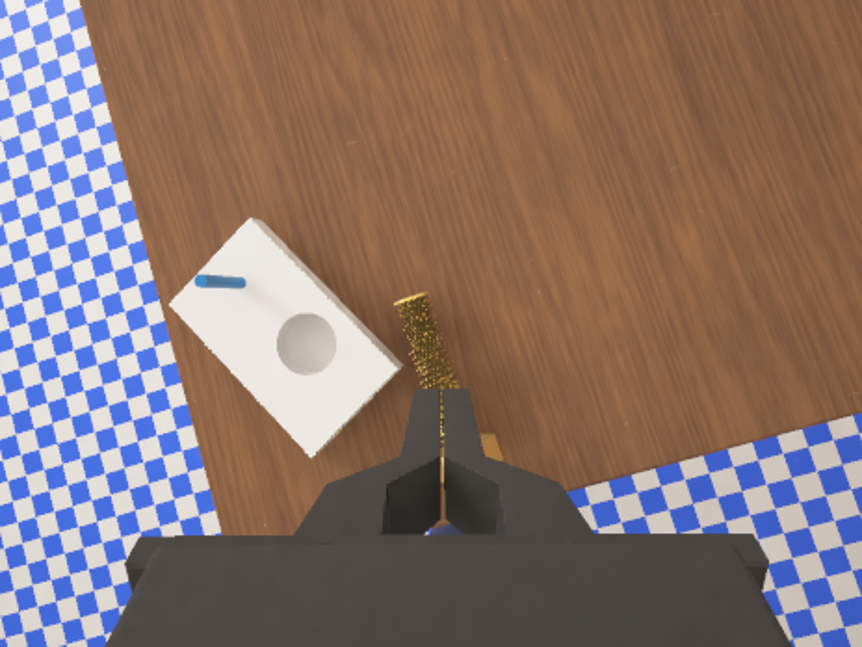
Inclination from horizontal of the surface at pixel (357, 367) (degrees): 0
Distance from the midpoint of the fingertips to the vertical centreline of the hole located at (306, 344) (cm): 9.5
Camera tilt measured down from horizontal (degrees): 82
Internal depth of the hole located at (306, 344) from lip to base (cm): 1.5
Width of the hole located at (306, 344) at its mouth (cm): 3.3
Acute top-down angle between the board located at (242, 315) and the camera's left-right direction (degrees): 44
